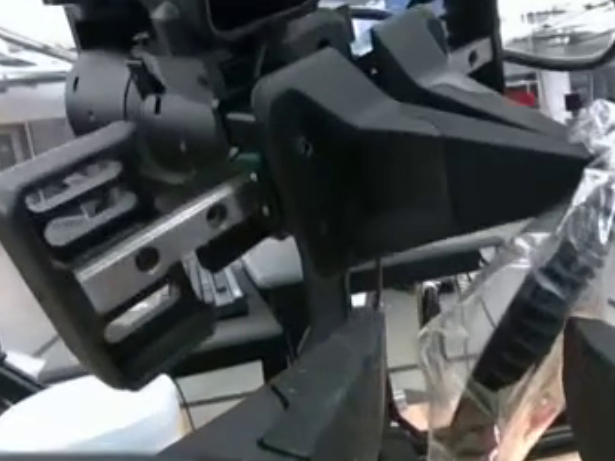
1. Estimate how far from the lens pixel <165, 85> is. (Unit: inches) No need to be exact. Number only.
8
2. Depth of the hanging bag seen at <537, 326> from the viewer (inches)? No need to be exact. Number only.
4
3. Tell me the distance from the camera to pixel <606, 412>. (Unit: inches) No need to be exact. Number only.
3
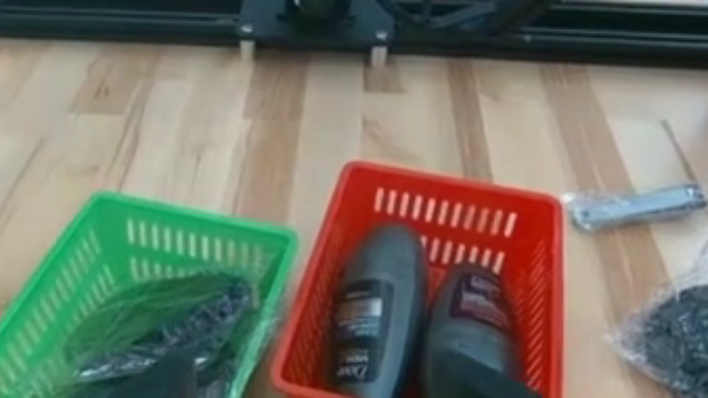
4. Estimate how far from the lens pixel <415, 30> is. (Unit: inches) No need to be exact. Number only.
23
5. Depth of pixel <501, 135> from the viewer (inches)? No need to be exact. Number only.
20
6. Tell me the distance from the camera to pixel <556, 319>. (Unit: inches) No need to be exact. Number only.
12
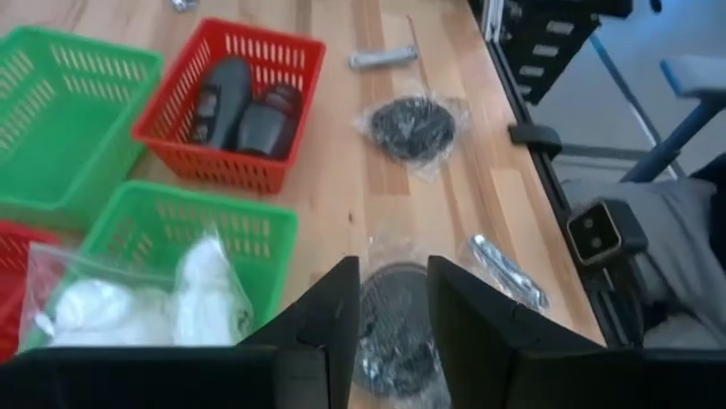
7. Estimate how far from the lens the white crinkly packets seen at <135, 301> is. (Unit: inches) No need to be exact. Number only.
8
8. Depth of pixel <651, 164> from the viewer (inches)? No need to be exact. Number only.
34
9. Tell me the distance from the camera to the short silvery tube seen at <506, 270>. (Unit: inches) No need to be exact. Number only.
12
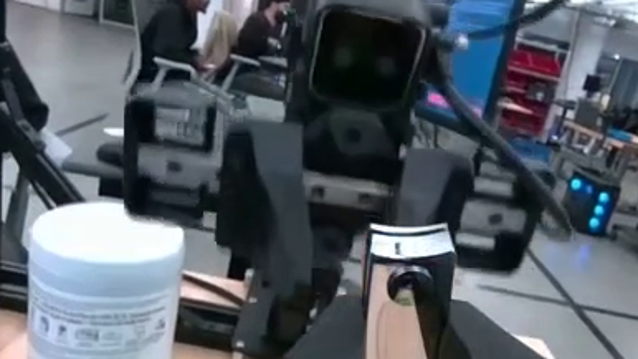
10. Estimate how far from the lens pixel <230, 222> is. (Unit: inches) No need to be exact. Number only.
9
11. Depth of pixel <126, 272> from the viewer (inches)? No need to be exact. Number only.
15
12. Tell me the distance from the camera to pixel <283, 290>. (Unit: inches) No need to be exact. Number only.
7
